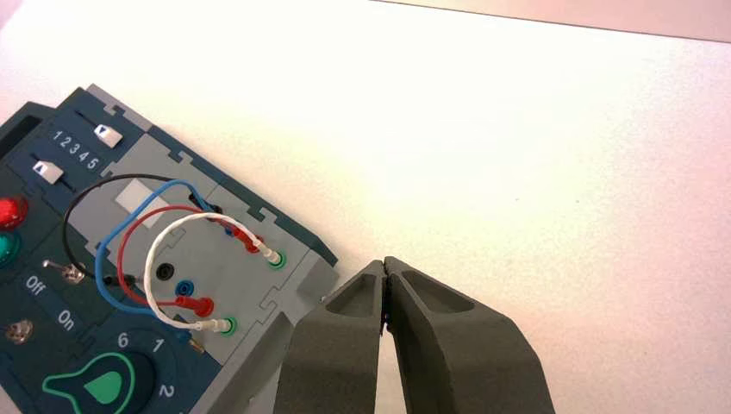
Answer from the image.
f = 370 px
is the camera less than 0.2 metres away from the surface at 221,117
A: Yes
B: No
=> B: No
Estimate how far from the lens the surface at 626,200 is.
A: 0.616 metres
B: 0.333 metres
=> B: 0.333 metres
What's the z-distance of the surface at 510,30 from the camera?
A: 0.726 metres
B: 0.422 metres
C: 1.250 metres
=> B: 0.422 metres
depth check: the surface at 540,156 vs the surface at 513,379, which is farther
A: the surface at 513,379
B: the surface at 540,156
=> B: the surface at 540,156
